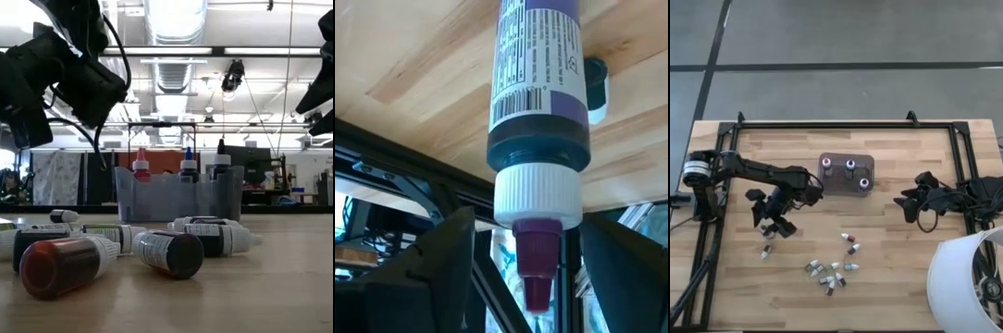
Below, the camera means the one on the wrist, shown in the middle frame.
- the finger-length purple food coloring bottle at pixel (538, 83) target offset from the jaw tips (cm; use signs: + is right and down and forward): (+0.1, -4.8, +0.2)
